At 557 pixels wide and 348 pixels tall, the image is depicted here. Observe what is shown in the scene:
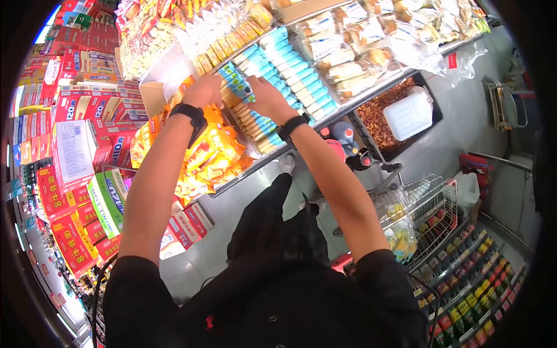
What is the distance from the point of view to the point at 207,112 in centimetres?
35.6

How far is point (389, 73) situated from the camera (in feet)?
1.668

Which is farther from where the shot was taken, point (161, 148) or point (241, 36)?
point (241, 36)

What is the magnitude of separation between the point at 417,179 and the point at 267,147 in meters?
0.992

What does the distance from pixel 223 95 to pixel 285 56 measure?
0.746ft

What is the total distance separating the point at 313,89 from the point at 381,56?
256 mm

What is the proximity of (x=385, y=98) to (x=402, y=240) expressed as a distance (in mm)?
803

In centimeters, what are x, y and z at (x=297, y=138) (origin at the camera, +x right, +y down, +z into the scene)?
(4.0, -6.1, 31.6)

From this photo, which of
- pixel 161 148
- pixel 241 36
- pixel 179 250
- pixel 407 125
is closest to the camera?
pixel 161 148

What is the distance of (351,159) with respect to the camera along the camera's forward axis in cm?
107.3

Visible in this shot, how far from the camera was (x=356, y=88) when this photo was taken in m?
0.462

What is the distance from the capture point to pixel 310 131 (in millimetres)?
302

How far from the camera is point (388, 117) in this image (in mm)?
803

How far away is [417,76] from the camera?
0.766m

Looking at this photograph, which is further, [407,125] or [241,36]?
[407,125]

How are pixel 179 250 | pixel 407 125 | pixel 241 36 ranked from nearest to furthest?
pixel 241 36 < pixel 407 125 < pixel 179 250

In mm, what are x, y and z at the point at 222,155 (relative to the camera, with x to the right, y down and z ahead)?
(-131, -41, 428)

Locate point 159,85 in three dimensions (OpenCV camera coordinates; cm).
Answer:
(-58.0, -43.5, 67.8)

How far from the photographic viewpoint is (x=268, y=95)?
35.4 cm

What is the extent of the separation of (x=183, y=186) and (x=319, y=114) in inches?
17.83

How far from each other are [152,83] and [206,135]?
633 mm

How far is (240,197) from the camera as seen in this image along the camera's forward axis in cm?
162.0
